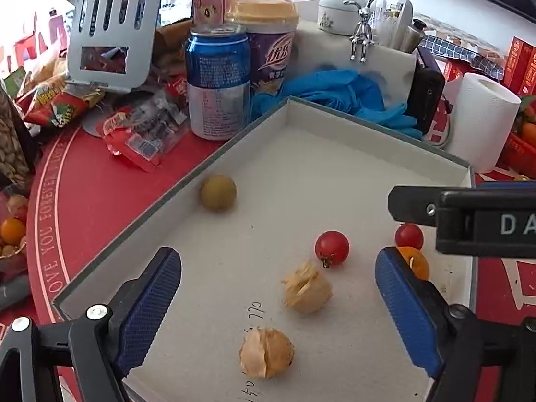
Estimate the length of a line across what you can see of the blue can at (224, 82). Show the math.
Real span ≈ 6.0 cm
Opposite edges: (187, 82), (250, 82)
Span in the image = 250 − 187 = 63 px
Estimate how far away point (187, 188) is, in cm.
20.3
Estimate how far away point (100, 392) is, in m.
0.042
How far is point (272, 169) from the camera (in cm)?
26.9
